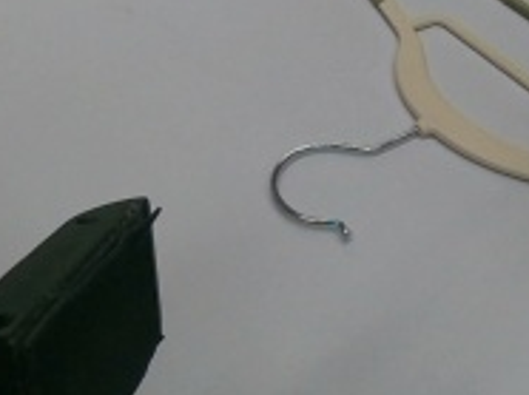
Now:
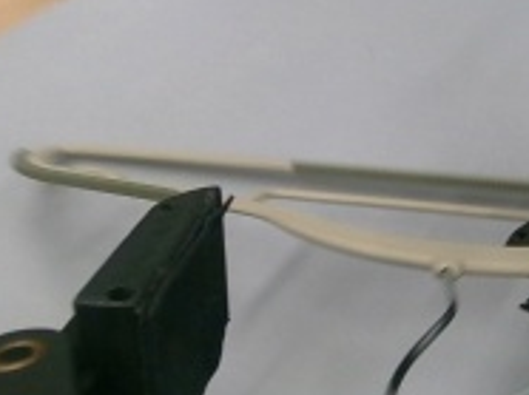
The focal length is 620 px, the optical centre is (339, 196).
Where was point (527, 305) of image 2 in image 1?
moved
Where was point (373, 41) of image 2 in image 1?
out of view
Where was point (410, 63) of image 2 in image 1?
out of view
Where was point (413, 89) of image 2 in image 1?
out of view
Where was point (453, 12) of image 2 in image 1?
out of view
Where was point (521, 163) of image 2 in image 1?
out of view
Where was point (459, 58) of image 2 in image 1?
out of view
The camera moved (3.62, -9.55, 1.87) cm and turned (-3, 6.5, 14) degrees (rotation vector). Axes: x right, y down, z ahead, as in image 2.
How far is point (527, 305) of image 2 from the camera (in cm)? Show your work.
In image 1: it moved, so can't triangulate
Depth: about 20.0 cm
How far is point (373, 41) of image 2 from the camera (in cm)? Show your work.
In image 1: out of view, so can't triangulate
Depth: about 38.2 cm
